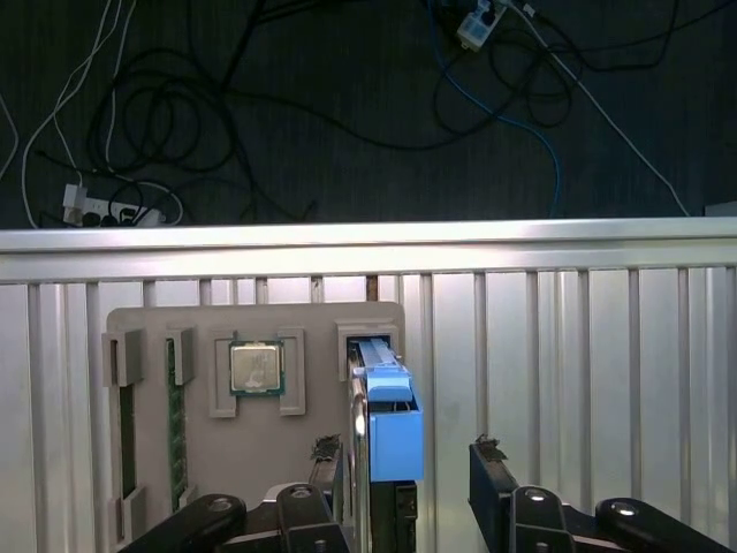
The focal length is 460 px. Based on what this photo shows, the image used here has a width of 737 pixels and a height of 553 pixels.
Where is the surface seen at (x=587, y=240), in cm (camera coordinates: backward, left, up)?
(-34.0, -16.5, 3.1)

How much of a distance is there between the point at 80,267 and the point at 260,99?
3.034 feet

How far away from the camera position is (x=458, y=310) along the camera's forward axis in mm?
334

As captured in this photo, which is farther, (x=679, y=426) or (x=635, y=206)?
(x=635, y=206)

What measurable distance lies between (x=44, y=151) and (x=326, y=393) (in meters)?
1.183

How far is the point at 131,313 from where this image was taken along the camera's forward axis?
0.314m

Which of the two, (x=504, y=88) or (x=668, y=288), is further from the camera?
(x=504, y=88)

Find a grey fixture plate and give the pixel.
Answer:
[305, 462]

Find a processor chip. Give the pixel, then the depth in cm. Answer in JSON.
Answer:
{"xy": [256, 370], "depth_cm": 30.7}

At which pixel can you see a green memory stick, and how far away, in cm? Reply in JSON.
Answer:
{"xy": [175, 426], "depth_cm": 29.9}

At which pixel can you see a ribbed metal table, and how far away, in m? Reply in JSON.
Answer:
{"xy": [575, 391], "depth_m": 0.340}

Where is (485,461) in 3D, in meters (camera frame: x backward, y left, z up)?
(-0.129, -0.033, -0.051)

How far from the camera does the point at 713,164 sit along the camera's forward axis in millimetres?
1202

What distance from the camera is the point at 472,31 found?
1137 mm

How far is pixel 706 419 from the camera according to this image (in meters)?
0.346

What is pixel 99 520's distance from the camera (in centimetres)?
32.1

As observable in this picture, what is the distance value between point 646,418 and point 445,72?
1.031 meters

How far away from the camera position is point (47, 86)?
1115mm

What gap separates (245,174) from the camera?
1.130 metres

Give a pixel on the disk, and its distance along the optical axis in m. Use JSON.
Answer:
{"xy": [386, 433], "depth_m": 0.172}

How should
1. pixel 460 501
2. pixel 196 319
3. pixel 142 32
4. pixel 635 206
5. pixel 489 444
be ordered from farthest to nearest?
pixel 635 206 > pixel 142 32 > pixel 460 501 > pixel 196 319 > pixel 489 444

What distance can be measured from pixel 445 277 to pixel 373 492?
18.7 cm
